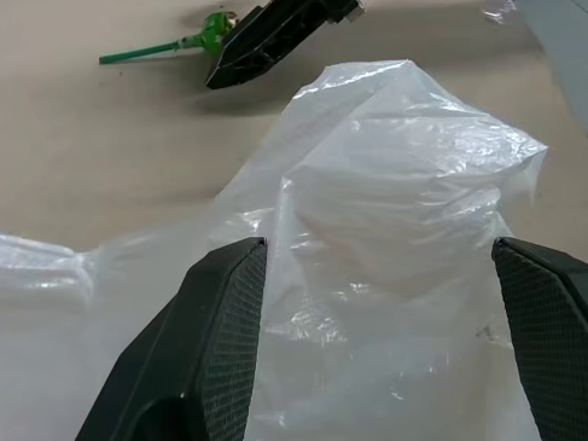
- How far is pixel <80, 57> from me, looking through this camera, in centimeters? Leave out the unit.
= 27.3
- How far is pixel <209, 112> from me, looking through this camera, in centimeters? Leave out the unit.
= 23.7
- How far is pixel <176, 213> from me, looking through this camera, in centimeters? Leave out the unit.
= 20.2
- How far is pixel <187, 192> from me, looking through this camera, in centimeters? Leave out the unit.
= 20.9
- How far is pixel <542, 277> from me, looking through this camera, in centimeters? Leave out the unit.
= 7.7
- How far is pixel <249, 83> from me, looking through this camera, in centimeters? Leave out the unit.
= 24.4
